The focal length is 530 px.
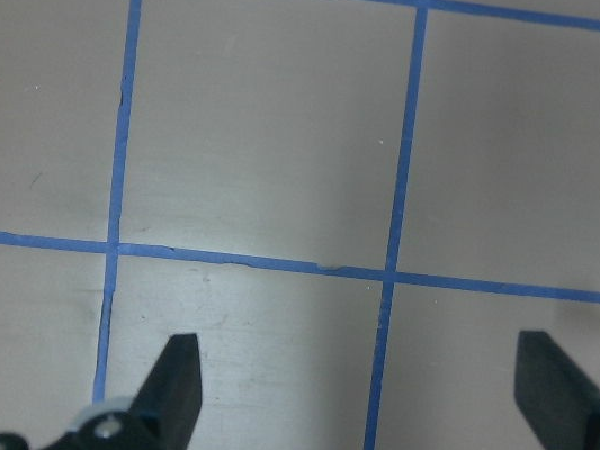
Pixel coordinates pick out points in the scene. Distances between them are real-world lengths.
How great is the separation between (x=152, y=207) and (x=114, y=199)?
32mm

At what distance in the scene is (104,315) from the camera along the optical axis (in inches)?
17.91

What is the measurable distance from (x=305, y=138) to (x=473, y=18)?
6.81 inches

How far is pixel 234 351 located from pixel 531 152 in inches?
12.07

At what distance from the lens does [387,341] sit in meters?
0.456

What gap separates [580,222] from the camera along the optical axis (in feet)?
1.466

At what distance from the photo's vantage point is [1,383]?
46.0cm

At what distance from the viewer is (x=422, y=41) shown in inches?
17.13

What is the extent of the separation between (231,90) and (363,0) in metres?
0.133

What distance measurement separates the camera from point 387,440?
46.3cm

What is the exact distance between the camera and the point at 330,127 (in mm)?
441

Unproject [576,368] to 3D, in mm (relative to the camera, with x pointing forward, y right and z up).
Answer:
(119, 64, -33)

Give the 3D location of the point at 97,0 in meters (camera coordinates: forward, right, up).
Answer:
(0.433, -0.166, 0.184)

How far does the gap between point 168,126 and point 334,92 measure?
0.142 meters

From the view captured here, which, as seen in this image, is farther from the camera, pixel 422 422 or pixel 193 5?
pixel 422 422

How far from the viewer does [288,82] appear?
43.8 cm

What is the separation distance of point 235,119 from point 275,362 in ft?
0.690

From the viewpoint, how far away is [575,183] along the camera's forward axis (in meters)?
0.444

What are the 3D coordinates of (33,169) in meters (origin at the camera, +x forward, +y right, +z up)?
(0.445, -0.222, 0.046)
